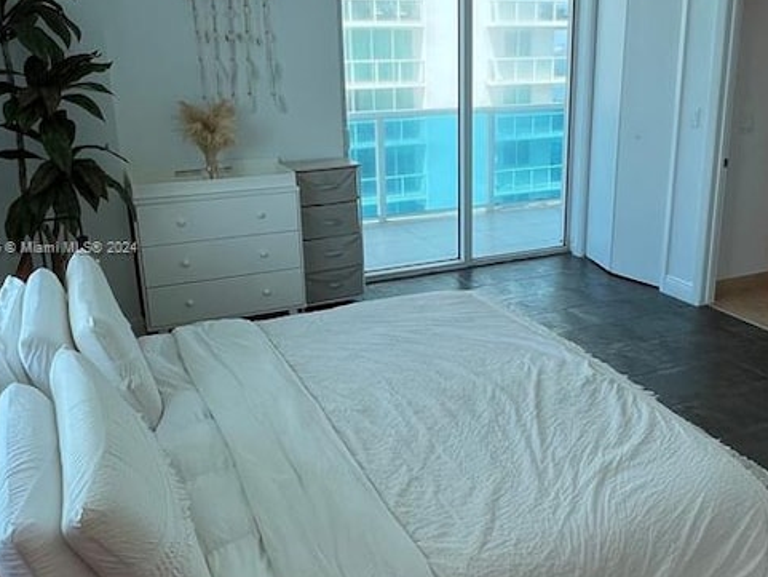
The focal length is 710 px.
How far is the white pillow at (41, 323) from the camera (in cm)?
198.4
